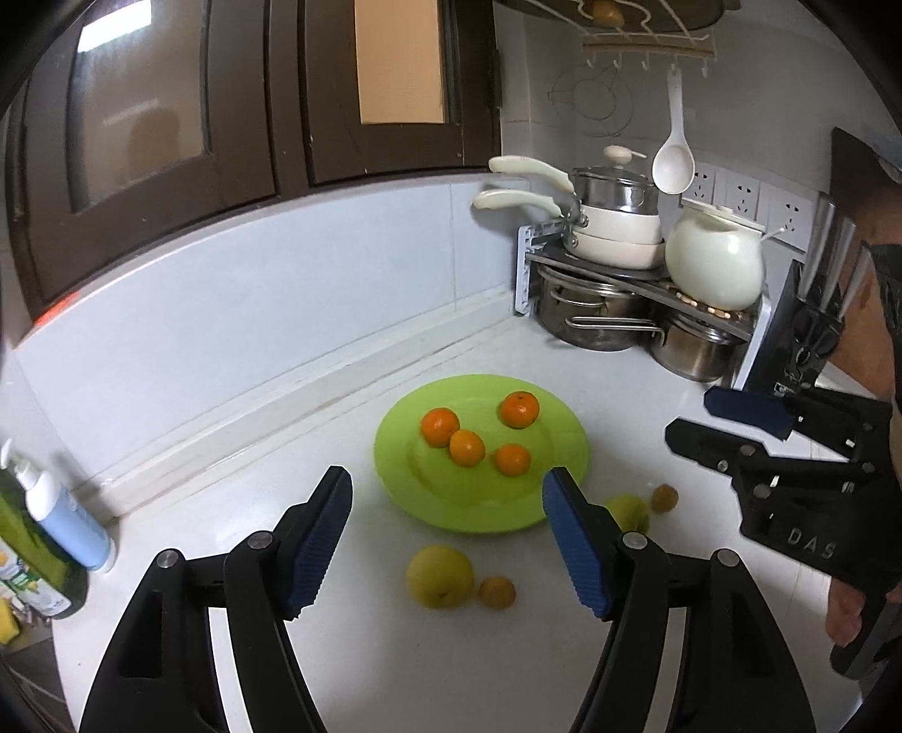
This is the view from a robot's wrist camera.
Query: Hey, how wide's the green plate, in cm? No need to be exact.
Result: That'd be about 22 cm.
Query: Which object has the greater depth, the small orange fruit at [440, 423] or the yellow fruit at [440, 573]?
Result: the small orange fruit
